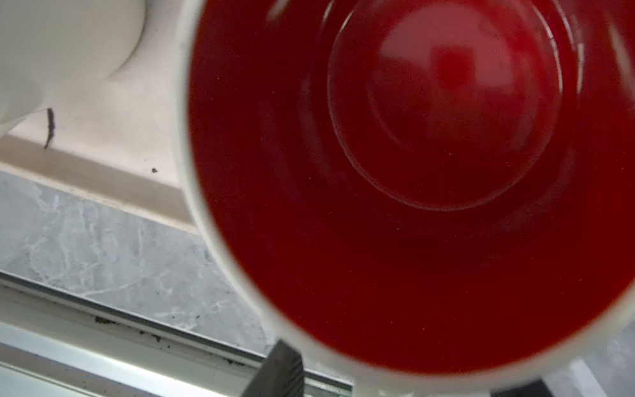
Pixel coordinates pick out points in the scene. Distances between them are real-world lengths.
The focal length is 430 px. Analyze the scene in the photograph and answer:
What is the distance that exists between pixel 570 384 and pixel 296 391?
0.367ft

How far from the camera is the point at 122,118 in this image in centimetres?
17.4

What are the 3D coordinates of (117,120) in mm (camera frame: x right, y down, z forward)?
(-71, -29, 174)

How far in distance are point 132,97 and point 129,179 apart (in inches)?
1.12

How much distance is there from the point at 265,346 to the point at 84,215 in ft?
0.28

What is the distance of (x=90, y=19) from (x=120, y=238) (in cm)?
8.4

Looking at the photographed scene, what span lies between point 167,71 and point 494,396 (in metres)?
0.14

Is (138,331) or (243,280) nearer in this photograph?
(243,280)

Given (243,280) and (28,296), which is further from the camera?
(28,296)

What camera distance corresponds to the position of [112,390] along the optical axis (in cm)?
21.5

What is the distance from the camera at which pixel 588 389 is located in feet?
0.50

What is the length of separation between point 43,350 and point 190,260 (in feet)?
0.26

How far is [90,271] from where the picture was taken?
0.20 metres

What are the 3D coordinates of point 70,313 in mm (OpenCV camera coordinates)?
(-99, 42, 215)

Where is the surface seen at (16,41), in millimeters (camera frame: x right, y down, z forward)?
(-70, -37, 115)

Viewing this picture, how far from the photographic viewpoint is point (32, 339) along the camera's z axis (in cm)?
21.9

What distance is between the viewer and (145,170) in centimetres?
17.6

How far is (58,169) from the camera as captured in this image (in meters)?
0.18

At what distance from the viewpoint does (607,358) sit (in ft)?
0.48

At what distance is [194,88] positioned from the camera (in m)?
0.07
